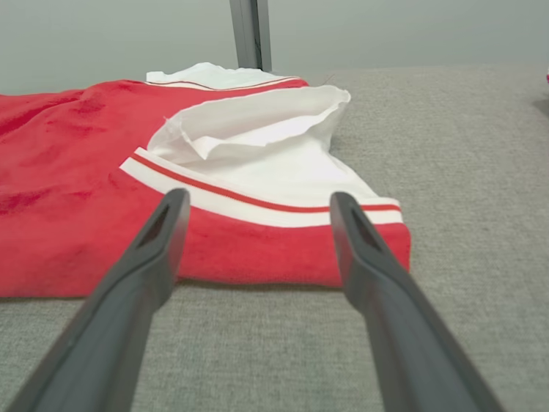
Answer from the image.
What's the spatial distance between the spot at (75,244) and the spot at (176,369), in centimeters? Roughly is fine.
7cm
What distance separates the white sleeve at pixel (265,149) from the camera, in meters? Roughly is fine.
0.20m
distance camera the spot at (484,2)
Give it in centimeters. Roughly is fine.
56cm
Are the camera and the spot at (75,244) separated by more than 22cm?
no
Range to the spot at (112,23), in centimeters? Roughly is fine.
63cm
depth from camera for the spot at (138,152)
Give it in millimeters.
198mm
